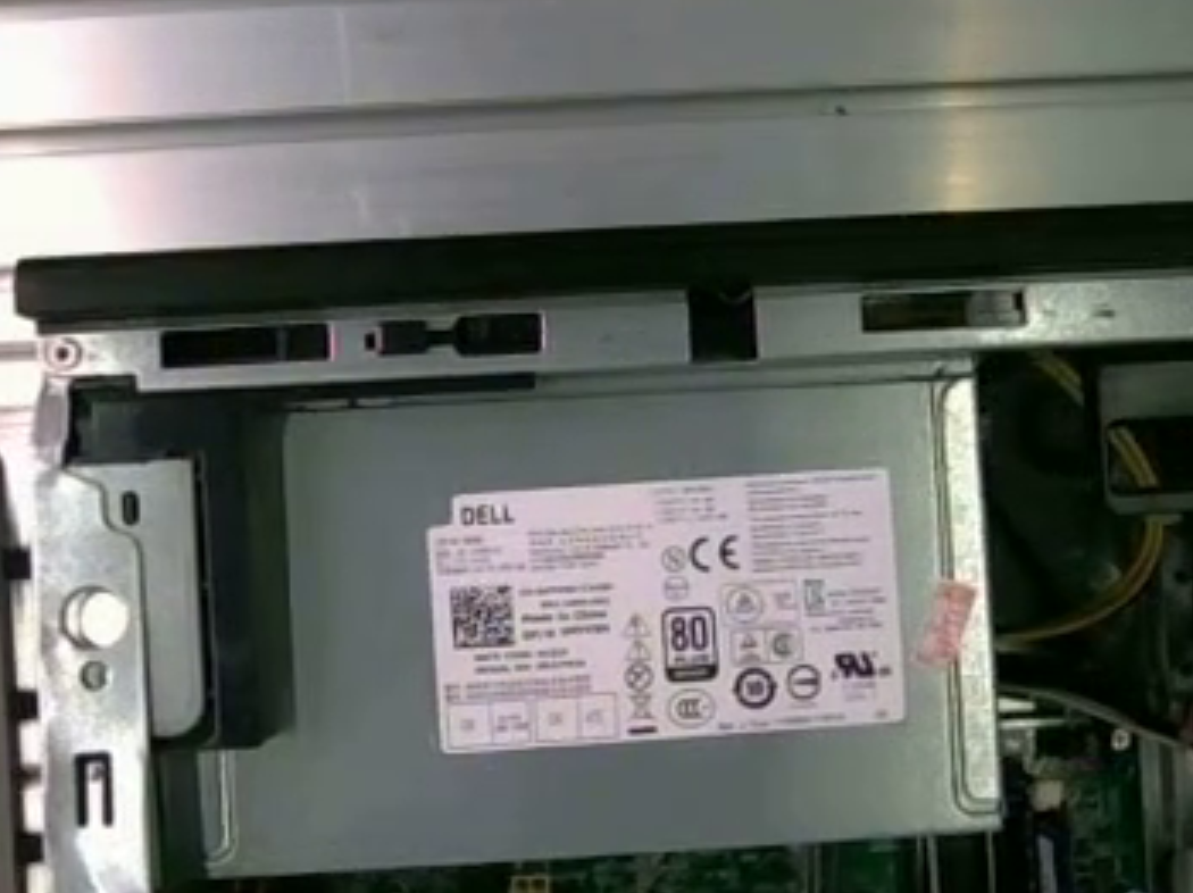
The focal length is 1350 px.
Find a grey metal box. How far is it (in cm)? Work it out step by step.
Location: (359, 785)
Edges: (296, 637), (969, 594)
Size in pixels = sqrt((969 - 296)**2 + (637 - 594)**2) = 674 px
Actual size ~ 11.2 cm
Distance from the camera = focal length * actual size / size in pixels = 1350 * 11.2 / 674 = 22.4 cm
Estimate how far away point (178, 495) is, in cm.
21.1
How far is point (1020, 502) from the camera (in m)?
0.378
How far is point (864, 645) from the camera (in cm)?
22.4
